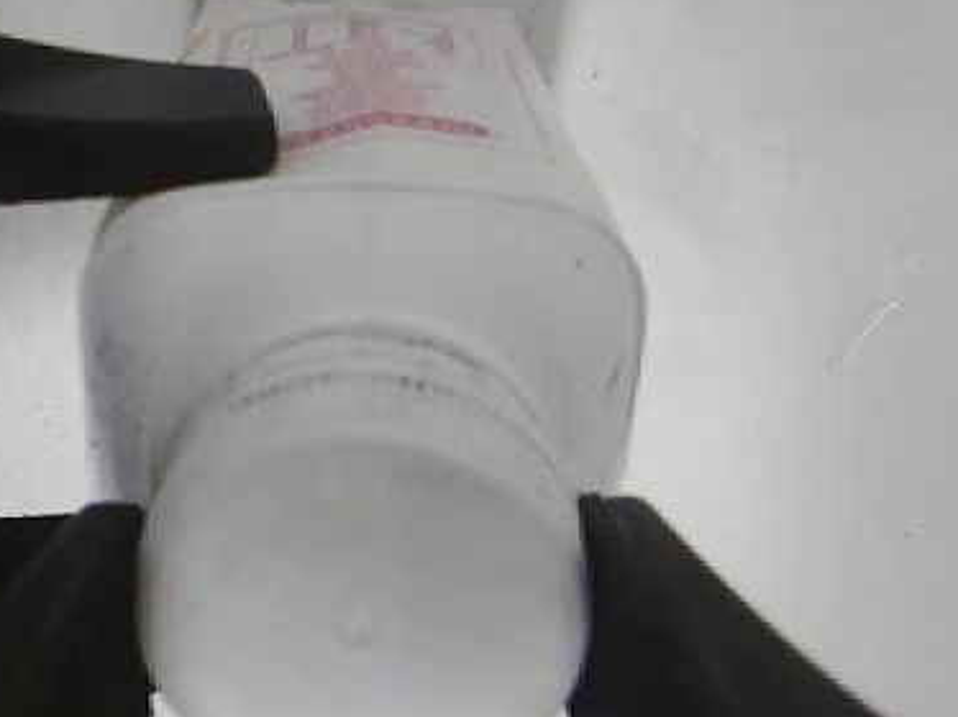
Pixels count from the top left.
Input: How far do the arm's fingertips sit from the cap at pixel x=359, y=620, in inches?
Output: I'd put it at 0.8 inches.
